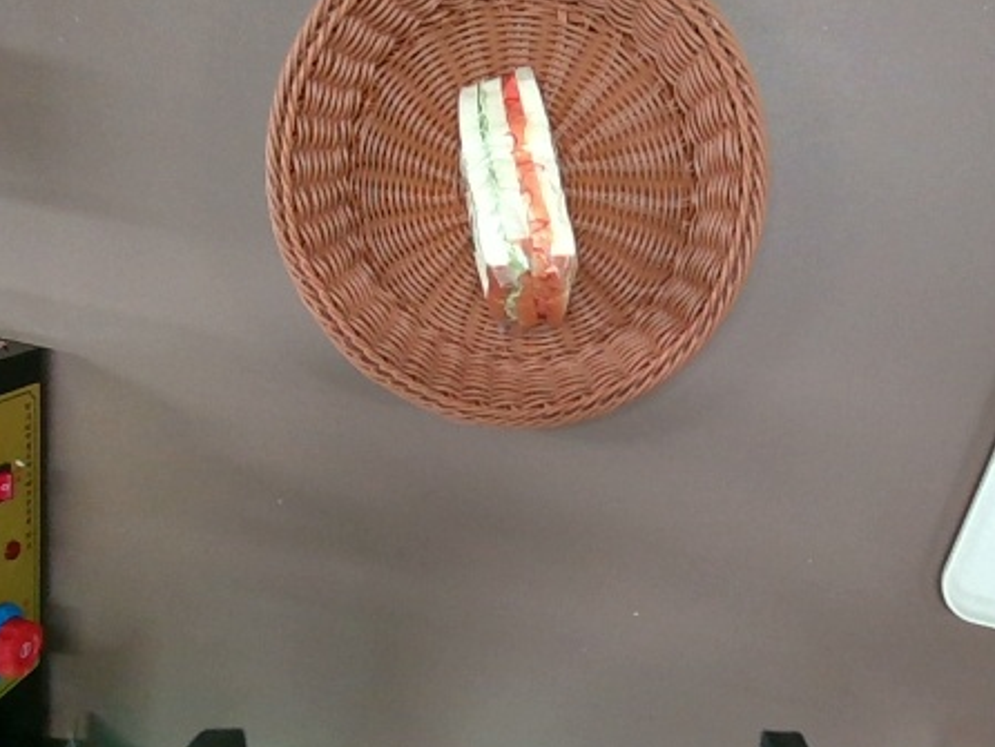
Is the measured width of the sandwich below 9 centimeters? Yes.
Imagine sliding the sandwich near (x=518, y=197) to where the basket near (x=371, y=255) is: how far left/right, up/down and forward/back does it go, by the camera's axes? Left 10.3 centimeters, down 0.5 centimeters, forward 10.6 centimeters.
